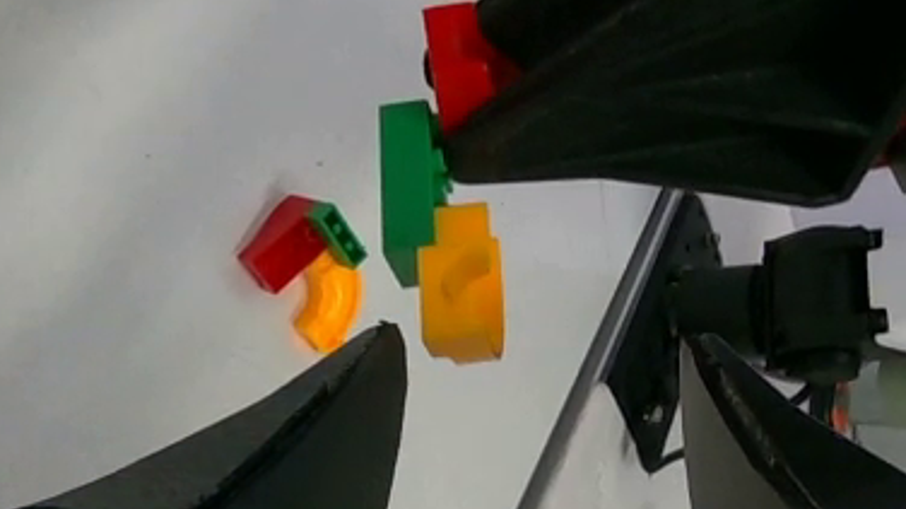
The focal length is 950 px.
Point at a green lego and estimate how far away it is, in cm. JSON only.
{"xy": [415, 177], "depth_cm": 16.8}
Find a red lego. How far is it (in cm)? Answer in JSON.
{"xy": [468, 68], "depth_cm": 16.8}
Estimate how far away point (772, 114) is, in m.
0.171
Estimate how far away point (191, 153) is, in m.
0.302
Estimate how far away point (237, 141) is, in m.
0.319
